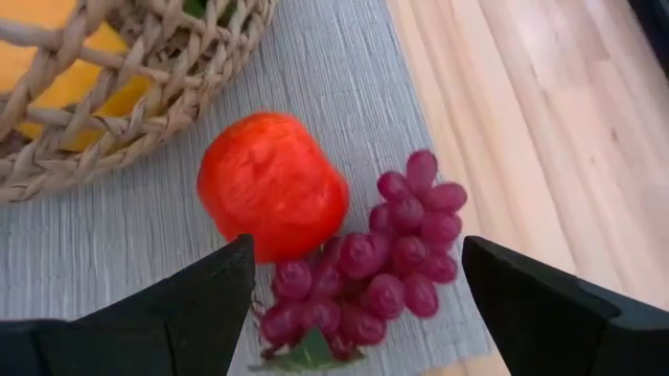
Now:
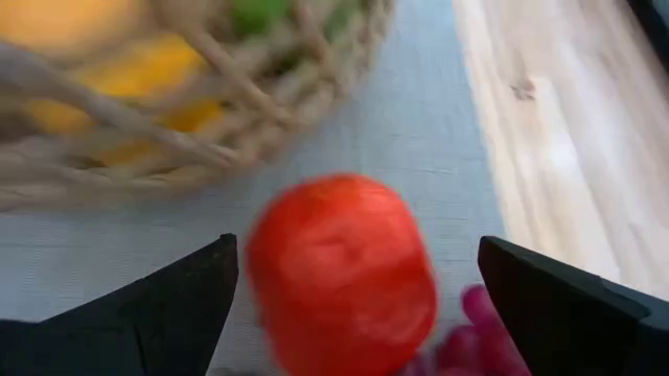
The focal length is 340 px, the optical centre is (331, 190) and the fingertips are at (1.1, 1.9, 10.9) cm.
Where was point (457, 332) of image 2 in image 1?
[375, 210]
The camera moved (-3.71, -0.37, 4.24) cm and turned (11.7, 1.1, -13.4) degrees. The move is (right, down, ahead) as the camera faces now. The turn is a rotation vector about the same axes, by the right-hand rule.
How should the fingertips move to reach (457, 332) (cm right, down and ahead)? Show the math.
Match in image 1: (375, 210)
Lens distortion: small
Corrected for the turn = (375, 210) rotated by (-11.7, -1.1, 13.4) degrees = (356, 290)
Disparity in x = 356 - 457 = -101 px
Pixels from centre = 356 - 331 = 25 px
Depth = (focal length · move right - pixels from centre · move ahead) / disparity = (340 · (-3.71) - 25 · 4.24) / (-101) = (-1261.4 - 106) / (-101) = -1367.4 / (-101) = 13.5 cm
Right of the camera = (x - centre x) · depth / focal length = (457 - 331) · 13.5 / 340 = 5.0 cm
Down from the camera = (y - centre y) · depth / focal length = (332 - 190) · 13.5 / 340 = 5.6 cm
From the fingertips = (right, down, depth) - fingertips = (5.0, 5.6, 13.5) - (1.1, 1.9, 10.9) = (3.9, 3.7, 2.6) cm
Would the fingertips close on that exact spot? no
